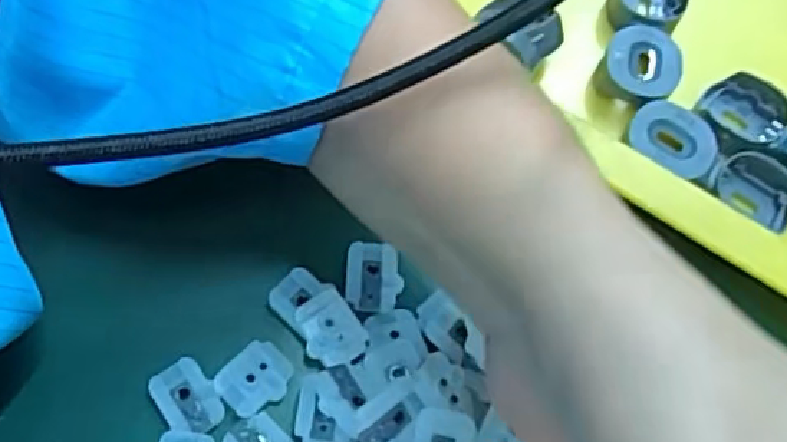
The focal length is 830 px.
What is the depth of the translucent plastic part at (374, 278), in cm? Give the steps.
Opposite edges: (372, 241), (372, 314)
Real size ≈ 2.3 cm
Size in the image = 314 - 241 = 73 px
Distance from the camera = focal length · real size / size in the image = 830 · 2.3 / 73 = 26.2 cm
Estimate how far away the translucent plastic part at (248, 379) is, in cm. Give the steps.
Opposite edges: (227, 406), (283, 354)
Real size ≈ 2.2 cm
Size in the image = √((283 - 227)² + (406 - 354)²) = 76 px
Distance from the camera = focal length · real size / size in the image = 830 · 2.2 / 76 = 24.0 cm
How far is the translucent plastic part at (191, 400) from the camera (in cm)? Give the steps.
Opposite edges: (167, 368), (209, 433)
Real size ≈ 2.2 cm
Size in the image = √((209 - 167)² + (433 - 368)²) = 77 px
Distance from the camera = focal length · real size / size in the image = 830 · 2.2 / 77 = 23.7 cm
